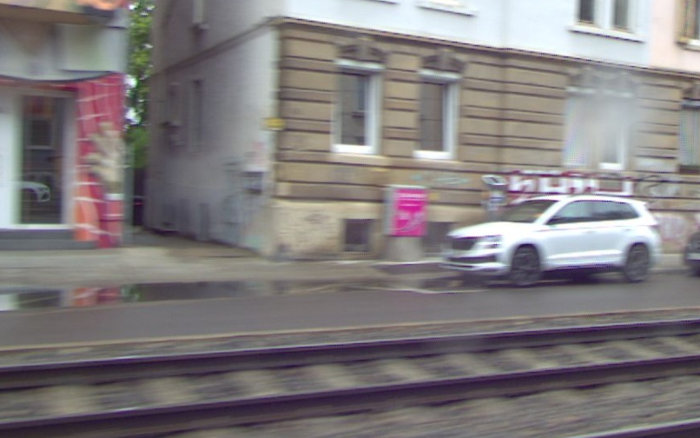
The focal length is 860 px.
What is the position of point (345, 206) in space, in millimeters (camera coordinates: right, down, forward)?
(-68, -241, 17357)

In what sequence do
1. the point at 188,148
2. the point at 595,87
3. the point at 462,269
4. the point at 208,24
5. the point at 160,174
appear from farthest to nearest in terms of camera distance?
1. the point at 160,174
2. the point at 188,148
3. the point at 208,24
4. the point at 595,87
5. the point at 462,269

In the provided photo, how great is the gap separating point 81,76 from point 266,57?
11.7 feet

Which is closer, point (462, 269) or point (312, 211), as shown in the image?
point (462, 269)

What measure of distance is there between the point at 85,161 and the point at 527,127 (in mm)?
9296

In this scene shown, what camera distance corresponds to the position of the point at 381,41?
57.3 feet

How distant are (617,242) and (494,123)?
4428 mm

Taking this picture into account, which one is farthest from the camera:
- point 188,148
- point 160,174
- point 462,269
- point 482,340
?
point 160,174

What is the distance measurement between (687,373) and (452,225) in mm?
8517

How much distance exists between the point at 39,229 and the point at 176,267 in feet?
12.3

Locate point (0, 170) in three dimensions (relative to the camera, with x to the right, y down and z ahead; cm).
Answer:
(-680, -93, 1770)

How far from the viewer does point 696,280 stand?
14.6 metres

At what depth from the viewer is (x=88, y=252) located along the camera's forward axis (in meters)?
16.1

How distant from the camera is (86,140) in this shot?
57.4ft

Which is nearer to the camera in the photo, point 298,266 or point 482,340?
point 482,340

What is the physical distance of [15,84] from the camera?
682 inches

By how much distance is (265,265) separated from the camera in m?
15.9

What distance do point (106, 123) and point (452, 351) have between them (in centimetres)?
1184

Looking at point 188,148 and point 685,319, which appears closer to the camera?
point 685,319

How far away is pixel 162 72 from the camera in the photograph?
26.3 meters

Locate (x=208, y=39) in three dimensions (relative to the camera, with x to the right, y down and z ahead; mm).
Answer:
(-3467, -4277, 21682)

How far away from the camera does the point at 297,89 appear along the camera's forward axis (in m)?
16.8

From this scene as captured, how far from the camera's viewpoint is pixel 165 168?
26.4 meters
